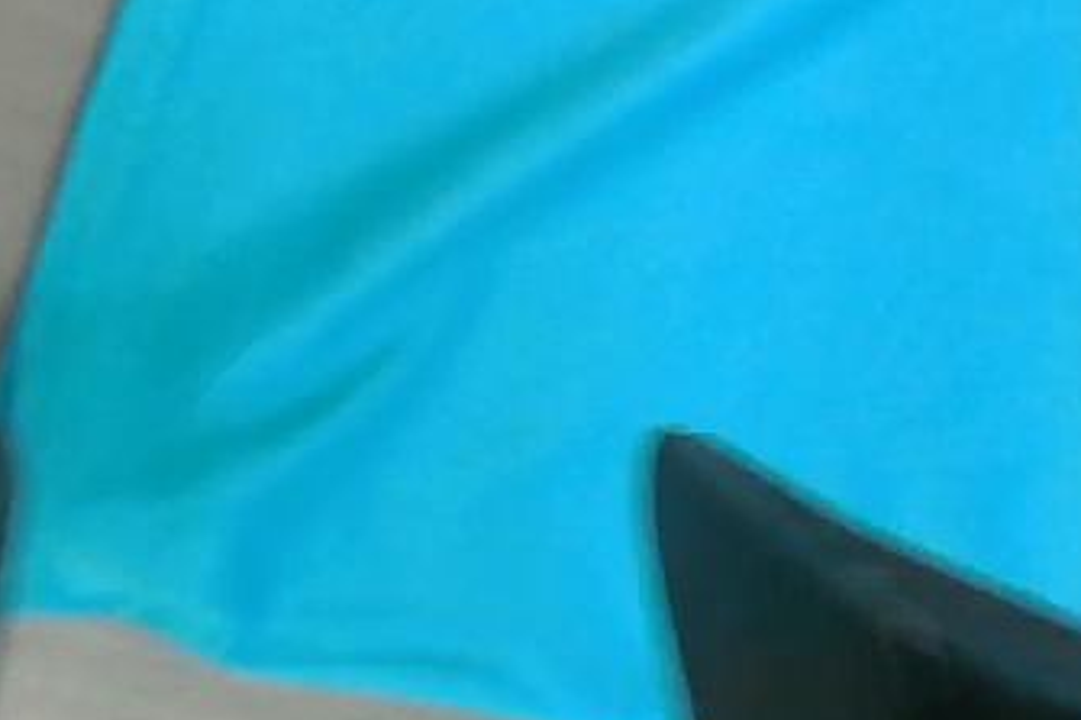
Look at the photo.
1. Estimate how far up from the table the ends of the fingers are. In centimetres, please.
The tips are 15.2 centimetres up.
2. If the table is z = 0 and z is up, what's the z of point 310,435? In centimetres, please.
It's 0.0 centimetres up.
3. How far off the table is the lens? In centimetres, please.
The camera is at 28.8 centimetres.
